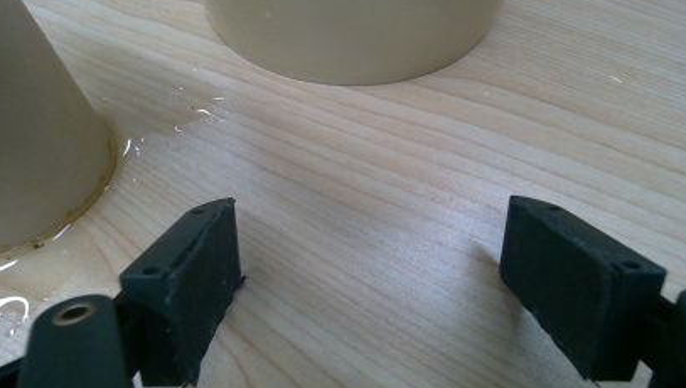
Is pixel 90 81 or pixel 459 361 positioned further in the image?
pixel 90 81

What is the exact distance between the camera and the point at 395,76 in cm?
13.8

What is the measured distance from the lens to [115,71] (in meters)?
0.14

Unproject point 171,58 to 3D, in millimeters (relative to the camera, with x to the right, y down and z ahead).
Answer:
(-69, -55, 146)

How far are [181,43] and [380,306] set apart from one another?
13.1 centimetres

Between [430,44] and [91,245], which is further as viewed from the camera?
[430,44]

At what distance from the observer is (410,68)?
0.14m

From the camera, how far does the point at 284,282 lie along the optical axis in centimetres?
10.2

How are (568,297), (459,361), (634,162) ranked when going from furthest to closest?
(634,162) > (459,361) > (568,297)

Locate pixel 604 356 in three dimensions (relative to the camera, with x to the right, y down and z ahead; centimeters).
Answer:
(4.4, 2.8, 6.2)

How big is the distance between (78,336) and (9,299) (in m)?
0.07

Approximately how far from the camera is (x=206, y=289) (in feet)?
0.23

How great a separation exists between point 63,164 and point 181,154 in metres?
0.03

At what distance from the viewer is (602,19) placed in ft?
0.53

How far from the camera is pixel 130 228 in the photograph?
0.11 meters

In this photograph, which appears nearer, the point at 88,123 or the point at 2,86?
the point at 2,86

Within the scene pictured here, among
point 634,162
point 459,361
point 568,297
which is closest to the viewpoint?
point 568,297

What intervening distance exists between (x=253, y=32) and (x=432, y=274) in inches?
4.04

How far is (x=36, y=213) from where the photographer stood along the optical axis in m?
0.10

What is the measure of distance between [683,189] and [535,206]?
7.8 cm

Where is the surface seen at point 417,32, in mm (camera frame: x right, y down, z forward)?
(25, -54, 123)

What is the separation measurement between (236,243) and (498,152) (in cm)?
9.1

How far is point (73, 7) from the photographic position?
16.1 centimetres
